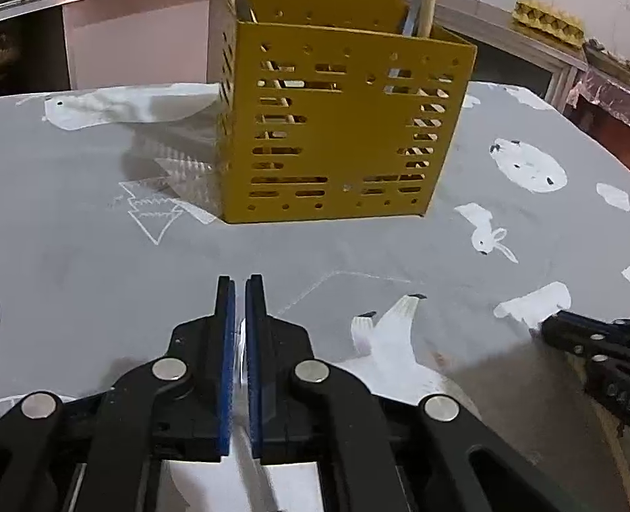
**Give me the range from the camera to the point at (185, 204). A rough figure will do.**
27 cm

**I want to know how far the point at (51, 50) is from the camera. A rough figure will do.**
81 cm

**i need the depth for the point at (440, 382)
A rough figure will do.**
21 cm

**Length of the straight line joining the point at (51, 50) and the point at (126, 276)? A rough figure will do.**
97 cm

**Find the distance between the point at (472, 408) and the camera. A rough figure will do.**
20 cm

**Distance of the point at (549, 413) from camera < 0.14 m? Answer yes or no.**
No

